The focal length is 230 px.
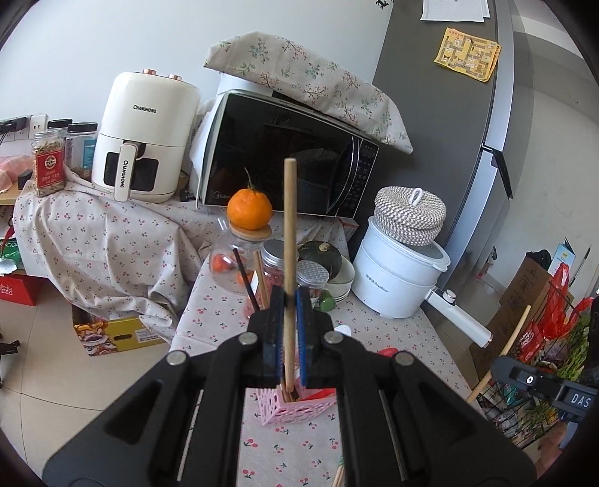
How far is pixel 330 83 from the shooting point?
41.7 centimetres

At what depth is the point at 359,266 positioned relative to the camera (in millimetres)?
519

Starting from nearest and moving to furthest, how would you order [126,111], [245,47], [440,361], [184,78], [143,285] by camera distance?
[245,47] → [126,111] → [440,361] → [143,285] → [184,78]

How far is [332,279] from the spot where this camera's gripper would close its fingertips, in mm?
348

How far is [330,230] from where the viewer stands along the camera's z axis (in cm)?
72.9

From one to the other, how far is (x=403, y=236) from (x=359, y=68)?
784 millimetres

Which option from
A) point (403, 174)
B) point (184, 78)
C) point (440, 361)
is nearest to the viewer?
point (440, 361)

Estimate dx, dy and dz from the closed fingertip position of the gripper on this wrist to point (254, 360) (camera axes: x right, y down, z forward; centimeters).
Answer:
(-1.2, 0.9, -5.9)

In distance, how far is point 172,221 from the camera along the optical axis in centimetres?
45.8

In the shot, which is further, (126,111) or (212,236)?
(212,236)

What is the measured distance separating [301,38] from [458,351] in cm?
156.5

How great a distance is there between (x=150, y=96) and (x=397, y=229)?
0.562 metres

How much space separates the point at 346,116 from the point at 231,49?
30.7 cm

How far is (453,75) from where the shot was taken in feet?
1.558

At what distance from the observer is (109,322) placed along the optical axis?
40.9 cm

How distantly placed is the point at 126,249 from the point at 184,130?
0.294m

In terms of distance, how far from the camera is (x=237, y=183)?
47.4 cm

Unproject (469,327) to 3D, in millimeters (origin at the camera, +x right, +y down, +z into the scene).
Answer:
(401, 206, 364)

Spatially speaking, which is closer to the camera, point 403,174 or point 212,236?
point 212,236

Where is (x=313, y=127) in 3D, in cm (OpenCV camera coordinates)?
(5.5, -24.5, 48.2)

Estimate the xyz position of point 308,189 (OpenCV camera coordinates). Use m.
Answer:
(0.048, -0.115, 0.572)

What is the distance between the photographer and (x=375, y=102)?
49.5 cm

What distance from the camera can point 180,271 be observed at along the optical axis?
1.630 feet

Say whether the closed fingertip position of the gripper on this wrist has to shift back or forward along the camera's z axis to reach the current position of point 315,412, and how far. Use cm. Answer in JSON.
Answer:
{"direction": "forward", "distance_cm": 8.3}

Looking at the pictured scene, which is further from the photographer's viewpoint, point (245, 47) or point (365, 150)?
point (365, 150)

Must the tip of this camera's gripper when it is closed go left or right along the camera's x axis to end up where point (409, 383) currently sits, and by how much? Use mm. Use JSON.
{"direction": "right", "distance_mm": 38}

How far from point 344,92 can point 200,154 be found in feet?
1.154
